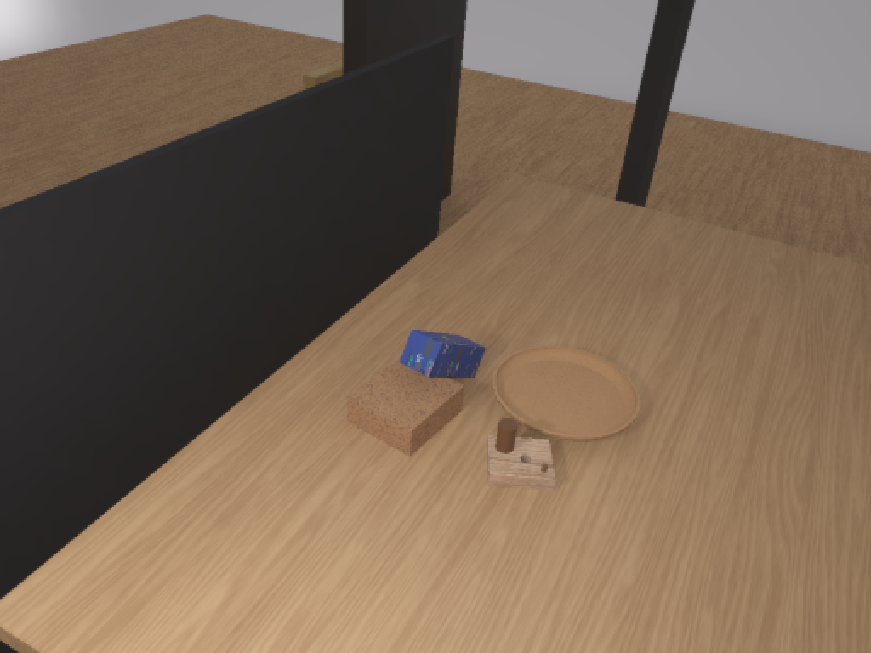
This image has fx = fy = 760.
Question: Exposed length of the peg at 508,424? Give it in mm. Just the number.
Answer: 34

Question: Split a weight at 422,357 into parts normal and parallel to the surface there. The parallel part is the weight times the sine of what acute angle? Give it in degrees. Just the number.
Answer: 60

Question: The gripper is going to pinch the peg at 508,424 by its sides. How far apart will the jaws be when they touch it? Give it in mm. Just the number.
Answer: 22

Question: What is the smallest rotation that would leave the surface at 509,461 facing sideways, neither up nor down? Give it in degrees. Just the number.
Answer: 89

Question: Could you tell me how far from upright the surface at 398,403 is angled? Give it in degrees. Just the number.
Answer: 90

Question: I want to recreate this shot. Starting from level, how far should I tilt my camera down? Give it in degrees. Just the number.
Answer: 34

